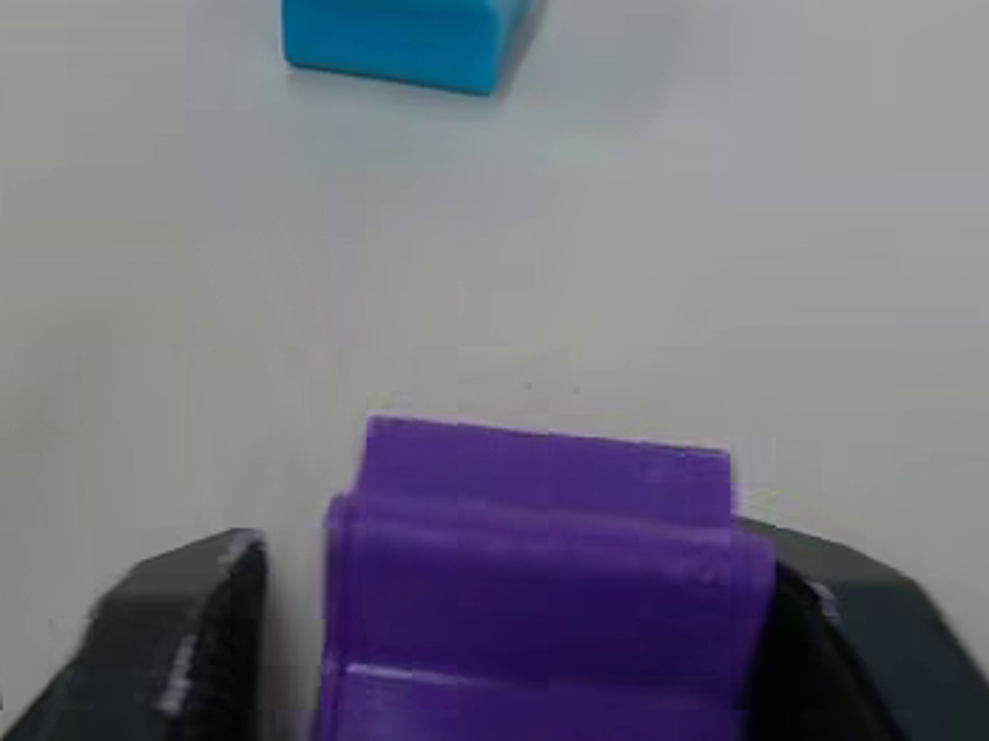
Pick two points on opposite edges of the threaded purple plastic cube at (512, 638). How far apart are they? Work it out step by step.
Real span ≈ 3.1 cm
Opposite edges: (327, 616), (745, 666)
Span in the image = sqrt((745 - 327)^2 + (666 - 616)^2) = 421 px
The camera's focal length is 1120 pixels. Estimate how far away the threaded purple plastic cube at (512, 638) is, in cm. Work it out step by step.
Depth = focal length * real span / span in the image = 1120 * 3.1 / 421 = 8.2 cm
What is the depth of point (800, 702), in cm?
7.5
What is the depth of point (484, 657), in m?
0.08
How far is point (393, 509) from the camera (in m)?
0.08
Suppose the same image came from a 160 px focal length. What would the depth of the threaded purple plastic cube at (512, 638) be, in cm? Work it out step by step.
Depth = focal length * real span / span in the image = 160 * 3.1 / 421 = 1.2 cm
